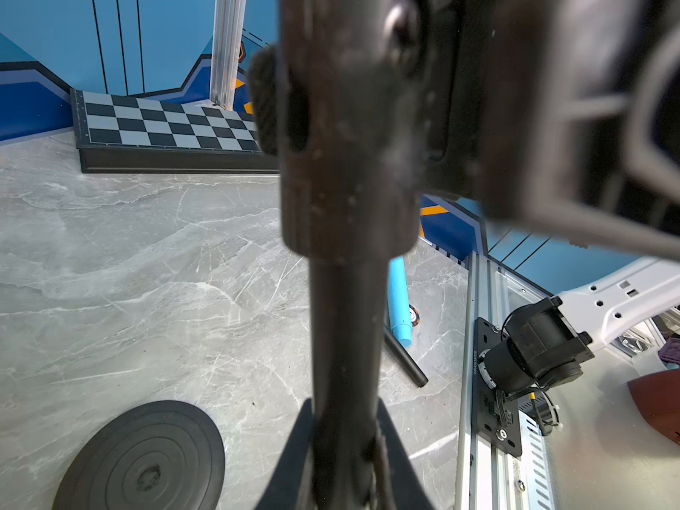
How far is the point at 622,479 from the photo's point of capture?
414 mm

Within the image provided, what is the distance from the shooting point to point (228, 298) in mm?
369

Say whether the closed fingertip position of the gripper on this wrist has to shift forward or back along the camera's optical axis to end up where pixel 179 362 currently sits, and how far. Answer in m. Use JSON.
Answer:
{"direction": "forward", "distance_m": 0.206}

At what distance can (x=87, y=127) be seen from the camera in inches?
16.45

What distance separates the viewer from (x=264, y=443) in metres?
0.284

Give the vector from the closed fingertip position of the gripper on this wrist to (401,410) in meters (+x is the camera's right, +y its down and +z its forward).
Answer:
(0.075, 0.132, 0.262)

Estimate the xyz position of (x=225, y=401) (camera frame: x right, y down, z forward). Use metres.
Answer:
(-0.116, 0.140, 0.295)

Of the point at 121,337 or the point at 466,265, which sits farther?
the point at 466,265

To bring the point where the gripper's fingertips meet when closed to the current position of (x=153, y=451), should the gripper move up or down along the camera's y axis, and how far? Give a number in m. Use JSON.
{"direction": "down", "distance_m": 0.099}

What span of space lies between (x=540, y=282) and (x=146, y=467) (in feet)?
2.533

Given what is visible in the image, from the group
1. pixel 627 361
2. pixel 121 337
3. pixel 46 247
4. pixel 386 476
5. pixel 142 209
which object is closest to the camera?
pixel 386 476

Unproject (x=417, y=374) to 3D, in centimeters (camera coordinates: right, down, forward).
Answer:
(10.4, 14.9, 38.2)

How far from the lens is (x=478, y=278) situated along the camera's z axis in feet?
2.019

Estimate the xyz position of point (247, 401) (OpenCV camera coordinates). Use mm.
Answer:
(-97, 143, 302)

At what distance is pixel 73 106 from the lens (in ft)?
1.424

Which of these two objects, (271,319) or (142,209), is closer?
(271,319)

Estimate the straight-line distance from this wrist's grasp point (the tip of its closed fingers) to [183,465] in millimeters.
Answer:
220

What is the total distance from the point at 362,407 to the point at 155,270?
0.374m

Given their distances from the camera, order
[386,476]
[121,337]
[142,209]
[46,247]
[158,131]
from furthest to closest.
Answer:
1. [158,131]
2. [142,209]
3. [46,247]
4. [121,337]
5. [386,476]

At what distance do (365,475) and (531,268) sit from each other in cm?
73.8

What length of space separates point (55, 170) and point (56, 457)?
13.76 inches

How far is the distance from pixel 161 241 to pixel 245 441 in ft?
0.850

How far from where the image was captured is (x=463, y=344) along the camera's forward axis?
1.547 feet

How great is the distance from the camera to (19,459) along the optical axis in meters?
0.221

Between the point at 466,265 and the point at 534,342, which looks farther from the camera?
the point at 466,265

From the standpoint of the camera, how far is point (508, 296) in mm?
613

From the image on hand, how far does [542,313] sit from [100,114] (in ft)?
2.264
